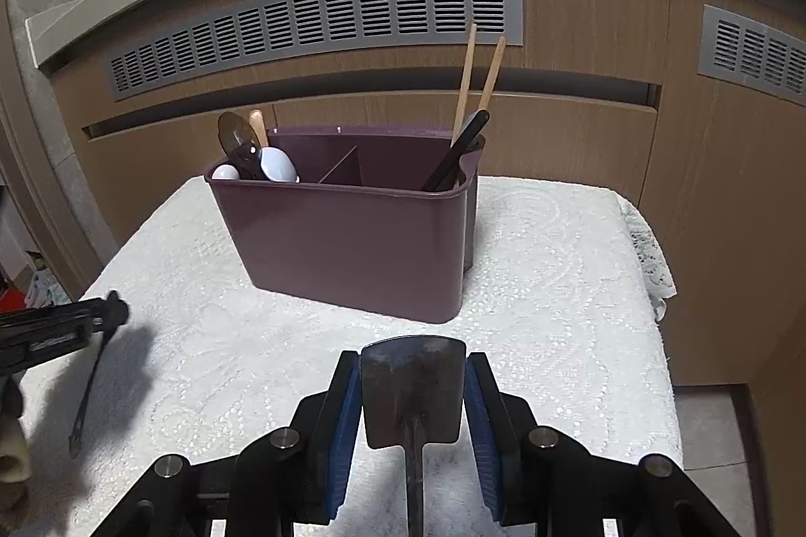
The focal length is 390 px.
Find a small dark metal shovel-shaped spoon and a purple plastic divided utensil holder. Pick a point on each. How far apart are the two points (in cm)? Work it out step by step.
Small dark metal shovel-shaped spoon: at (413, 379), depth ≈ 10.6 cm
Purple plastic divided utensil holder: at (352, 234), depth ≈ 23.7 cm
Gap in the image plane ≈ 6.1 cm
Depth gap = 23.7 - 10.6 = 13.1 cm
Total distance = √(gap in the image plane² + depth gap²) = √(6.1² + 13.1²) = 14.5 cm
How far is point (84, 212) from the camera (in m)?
0.58
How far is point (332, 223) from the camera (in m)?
0.23
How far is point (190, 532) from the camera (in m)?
0.05
